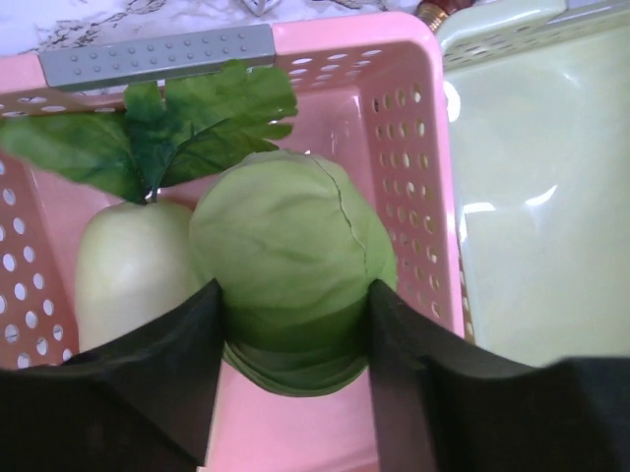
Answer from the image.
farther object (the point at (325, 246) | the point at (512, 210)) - The point at (512, 210)
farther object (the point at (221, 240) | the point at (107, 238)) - The point at (107, 238)
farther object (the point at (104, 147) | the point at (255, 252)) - The point at (104, 147)
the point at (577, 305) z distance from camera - 29.8cm
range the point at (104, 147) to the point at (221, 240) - 8.7cm
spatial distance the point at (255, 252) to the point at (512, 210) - 21.9cm
